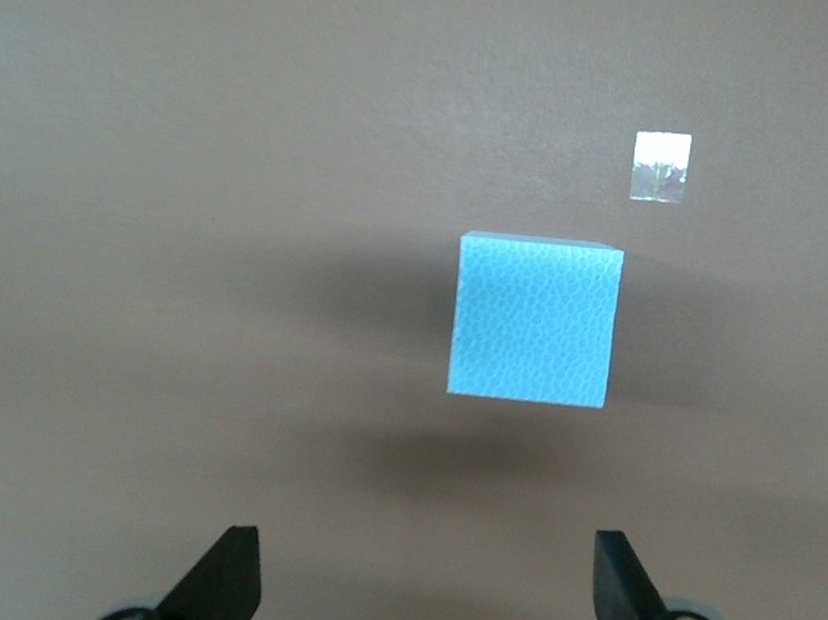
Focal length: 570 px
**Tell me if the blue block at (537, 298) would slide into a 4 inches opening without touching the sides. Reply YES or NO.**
YES

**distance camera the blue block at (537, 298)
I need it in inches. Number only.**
8.2

